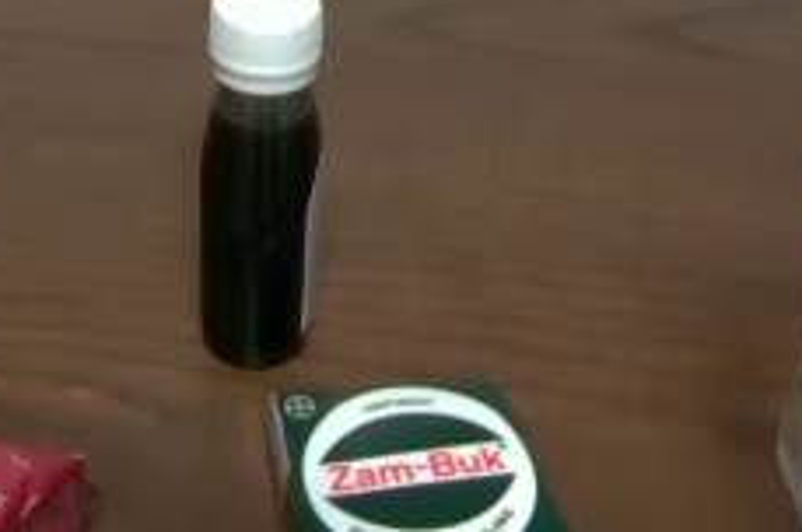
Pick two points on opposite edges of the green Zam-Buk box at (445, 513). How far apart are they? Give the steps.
True span: about 6.2 cm
Edge pixels: (292, 528), (550, 503)
Span in the image = sqrt((550 - 292)^2 + (528 - 503)^2) = 259 px
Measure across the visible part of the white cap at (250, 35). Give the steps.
True span: about 2.8 cm
Edge pixels: (211, 35), (320, 35)
Span in the image = 320 - 211 = 109 px
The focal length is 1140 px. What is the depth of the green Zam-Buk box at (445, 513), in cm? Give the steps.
Distance = focal length * true span / span in the image = 1140 * 6.2 / 259 = 27.3 cm
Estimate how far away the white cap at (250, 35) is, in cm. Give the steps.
Distance = focal length * true span / span in the image = 1140 * 2.8 / 109 = 29.3 cm
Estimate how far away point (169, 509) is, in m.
0.30
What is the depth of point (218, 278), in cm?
32.9
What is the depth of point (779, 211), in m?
0.41
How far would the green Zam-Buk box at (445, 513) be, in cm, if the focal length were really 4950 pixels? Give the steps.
Distance = focal length * true span / span in the image = 4950 * 6.2 / 259 = 118.5 cm
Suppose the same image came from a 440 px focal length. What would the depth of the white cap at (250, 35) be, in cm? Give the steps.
Distance = focal length * true span / span in the image = 440 * 2.8 / 109 = 11.3 cm
